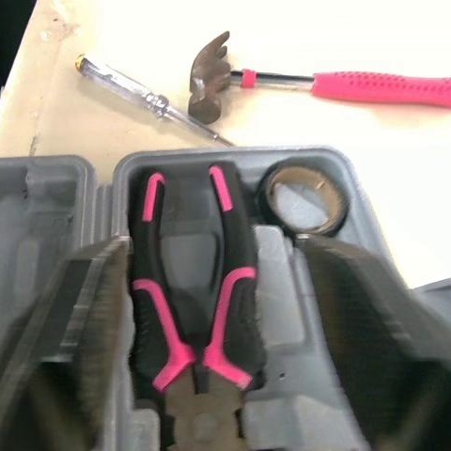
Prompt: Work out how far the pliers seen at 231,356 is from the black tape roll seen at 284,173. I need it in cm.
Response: 9.9

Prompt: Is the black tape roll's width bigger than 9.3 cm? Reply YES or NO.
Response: NO

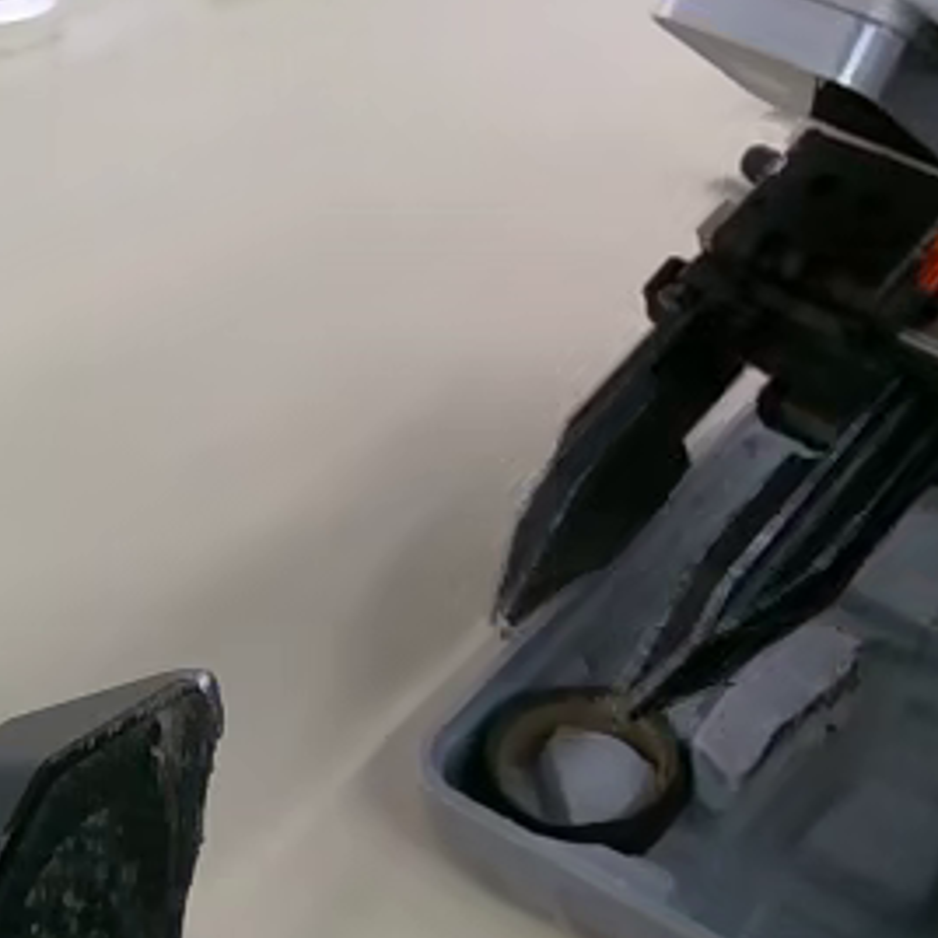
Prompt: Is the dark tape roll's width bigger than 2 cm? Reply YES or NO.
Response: YES

